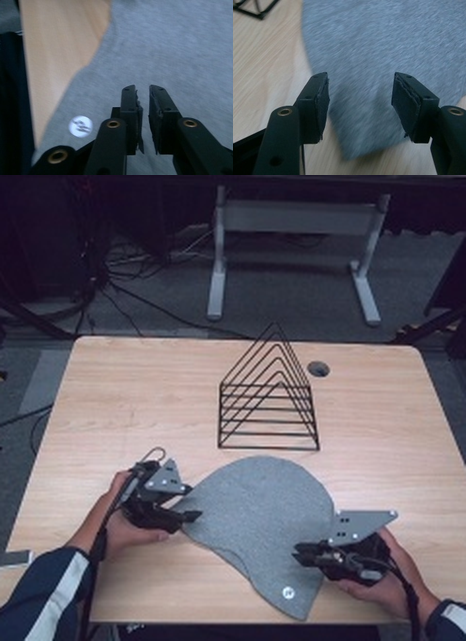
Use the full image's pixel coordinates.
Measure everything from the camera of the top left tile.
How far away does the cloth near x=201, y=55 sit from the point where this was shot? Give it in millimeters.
162

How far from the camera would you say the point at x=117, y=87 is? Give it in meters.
0.156

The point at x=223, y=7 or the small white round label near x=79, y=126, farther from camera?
point at x=223, y=7

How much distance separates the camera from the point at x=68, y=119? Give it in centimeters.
14.7

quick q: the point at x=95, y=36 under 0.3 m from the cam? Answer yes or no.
Yes.

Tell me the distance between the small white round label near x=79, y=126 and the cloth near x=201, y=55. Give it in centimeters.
14.2

